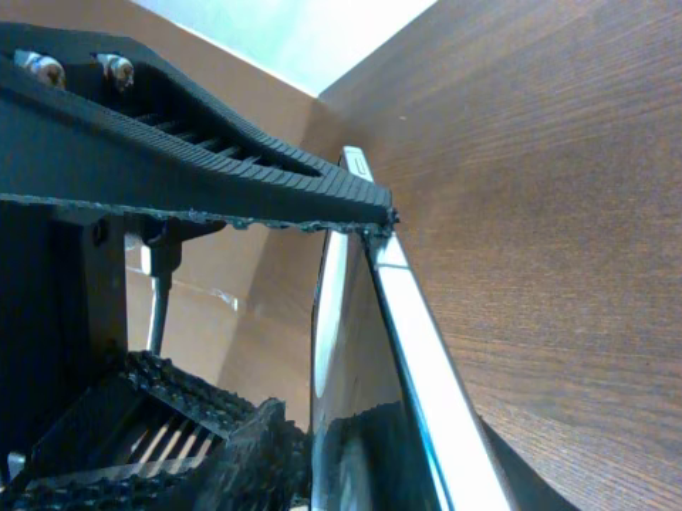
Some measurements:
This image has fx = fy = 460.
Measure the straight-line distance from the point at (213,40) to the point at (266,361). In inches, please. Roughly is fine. 22 in
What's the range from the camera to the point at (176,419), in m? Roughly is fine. 0.14 m
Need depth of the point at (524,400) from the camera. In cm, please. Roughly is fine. 25 cm
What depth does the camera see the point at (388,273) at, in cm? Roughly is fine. 9 cm
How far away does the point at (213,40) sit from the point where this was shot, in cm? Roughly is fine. 79 cm
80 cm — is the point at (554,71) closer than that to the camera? yes
